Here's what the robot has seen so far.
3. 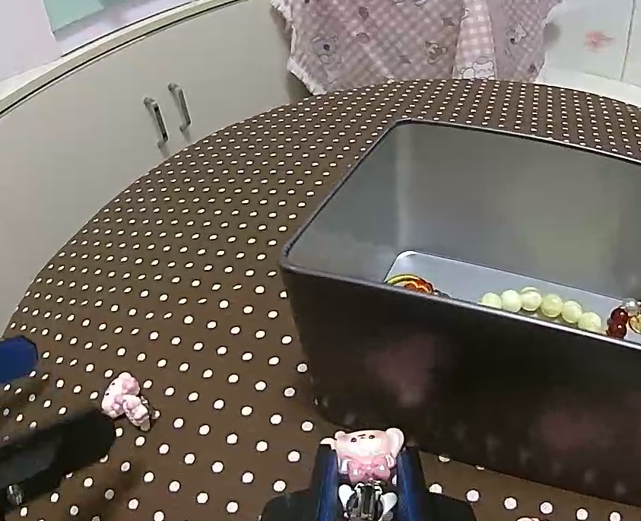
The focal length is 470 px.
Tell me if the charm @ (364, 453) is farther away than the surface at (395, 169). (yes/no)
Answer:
no
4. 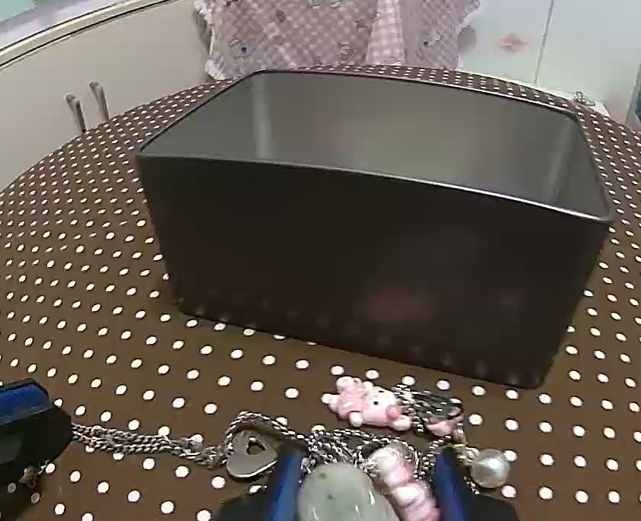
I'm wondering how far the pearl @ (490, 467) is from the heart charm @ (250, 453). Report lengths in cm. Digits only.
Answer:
7.0
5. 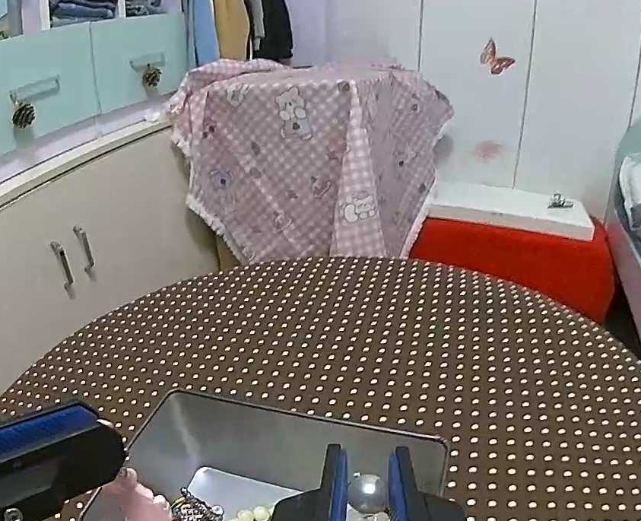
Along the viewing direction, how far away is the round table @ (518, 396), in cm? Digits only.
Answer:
29.4
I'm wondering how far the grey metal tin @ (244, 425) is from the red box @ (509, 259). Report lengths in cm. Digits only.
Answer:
133.6
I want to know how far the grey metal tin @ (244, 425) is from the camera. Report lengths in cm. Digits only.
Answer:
22.2
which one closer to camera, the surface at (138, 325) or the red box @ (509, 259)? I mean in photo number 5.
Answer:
surface at (138, 325)
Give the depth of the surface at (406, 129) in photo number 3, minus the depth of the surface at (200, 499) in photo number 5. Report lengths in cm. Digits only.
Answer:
-4.4
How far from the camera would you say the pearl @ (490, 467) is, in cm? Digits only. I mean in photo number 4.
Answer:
11.4
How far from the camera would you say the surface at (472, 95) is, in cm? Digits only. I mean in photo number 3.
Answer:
36.9
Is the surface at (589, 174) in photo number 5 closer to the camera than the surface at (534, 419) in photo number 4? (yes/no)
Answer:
no
